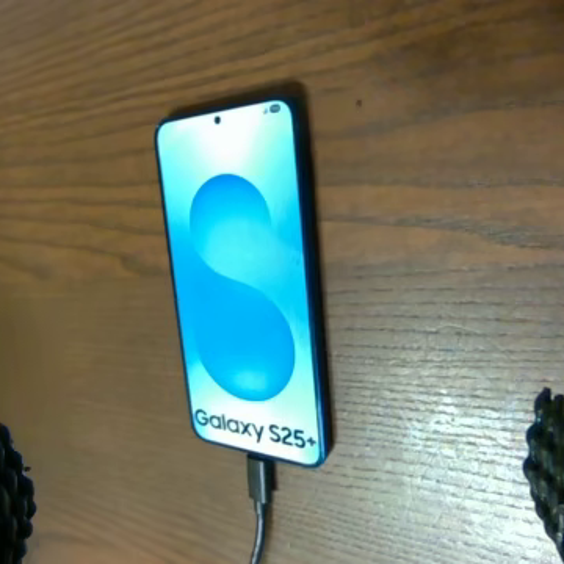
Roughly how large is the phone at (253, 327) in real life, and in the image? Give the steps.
True size ≈ 15.5 cm
Edges: (227, 106), (268, 456)
Size in the image = √((268 − 227)² + (456 − 106)²) = 352 px
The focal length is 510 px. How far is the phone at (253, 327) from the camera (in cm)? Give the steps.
Distance from the camera = focal length × true size ÷ size in the image = 510 × 15.5 ÷ 352 = 22.5 cm
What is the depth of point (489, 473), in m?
0.191
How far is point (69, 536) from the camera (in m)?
0.355
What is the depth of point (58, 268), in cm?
30.1
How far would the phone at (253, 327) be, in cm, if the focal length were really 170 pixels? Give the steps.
Distance from the camera = focal length × true size ÷ size in the image = 170 × 15.5 ÷ 352 = 7.5 cm
